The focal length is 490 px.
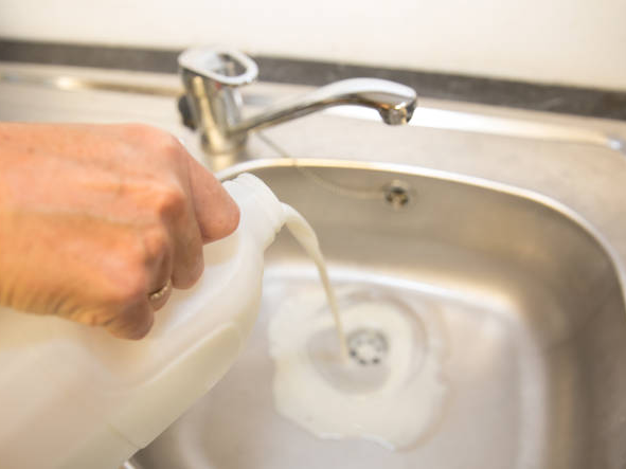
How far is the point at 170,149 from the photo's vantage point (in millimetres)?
292

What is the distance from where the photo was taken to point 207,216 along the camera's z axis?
12.3 inches

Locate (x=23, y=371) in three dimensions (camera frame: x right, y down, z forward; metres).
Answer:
(-0.17, 0.08, 0.30)

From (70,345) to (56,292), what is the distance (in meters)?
0.07

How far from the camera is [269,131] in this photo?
25.3 inches

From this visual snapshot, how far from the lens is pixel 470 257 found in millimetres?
663

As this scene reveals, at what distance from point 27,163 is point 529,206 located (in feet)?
1.68

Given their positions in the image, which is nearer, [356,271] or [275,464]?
[275,464]

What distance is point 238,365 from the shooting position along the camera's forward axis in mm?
622

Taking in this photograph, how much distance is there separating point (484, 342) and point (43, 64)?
0.76 m

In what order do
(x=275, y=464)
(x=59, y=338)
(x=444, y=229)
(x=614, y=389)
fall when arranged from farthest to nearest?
(x=444, y=229) > (x=275, y=464) > (x=614, y=389) > (x=59, y=338)

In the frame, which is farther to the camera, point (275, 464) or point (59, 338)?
point (275, 464)

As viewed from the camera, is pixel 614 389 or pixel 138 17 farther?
pixel 138 17

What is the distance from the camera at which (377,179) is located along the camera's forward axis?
610 mm

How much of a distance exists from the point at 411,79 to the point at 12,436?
1.90 ft

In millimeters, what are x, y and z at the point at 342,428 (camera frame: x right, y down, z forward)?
(35, 227, 572)

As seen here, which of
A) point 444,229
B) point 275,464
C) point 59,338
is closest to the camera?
point 59,338

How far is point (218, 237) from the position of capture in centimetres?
32

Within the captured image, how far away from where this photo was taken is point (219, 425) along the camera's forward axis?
0.58 m

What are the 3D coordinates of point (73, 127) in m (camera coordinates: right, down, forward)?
(-0.14, -0.06, 0.28)

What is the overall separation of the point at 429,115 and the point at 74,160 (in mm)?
482

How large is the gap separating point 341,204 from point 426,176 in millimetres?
121

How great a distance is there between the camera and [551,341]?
589 mm
